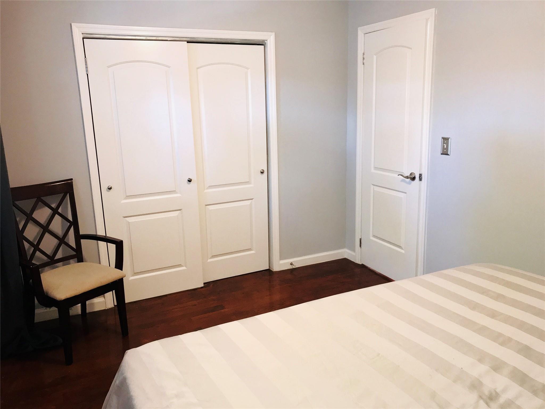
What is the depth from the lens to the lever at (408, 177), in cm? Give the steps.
Opposite edges: (397, 175), (416, 175)
True size across the line of sight ≈ 14.0 cm
Apparent size = 416 - 397 = 19 px
Focal length ≈ 440 px
Distance = focal length · true size / apparent size = 440 · 14.0 / 19 = 324.2 cm
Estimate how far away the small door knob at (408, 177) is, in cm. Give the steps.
Opposite edges: (397, 175), (416, 175)
True size across the line of sight ≈ 14.1 cm
Apparent size = 416 - 397 = 19 px
Distance = focal length · true size / apparent size = 440 · 14.1 / 19 = 326.5 cm
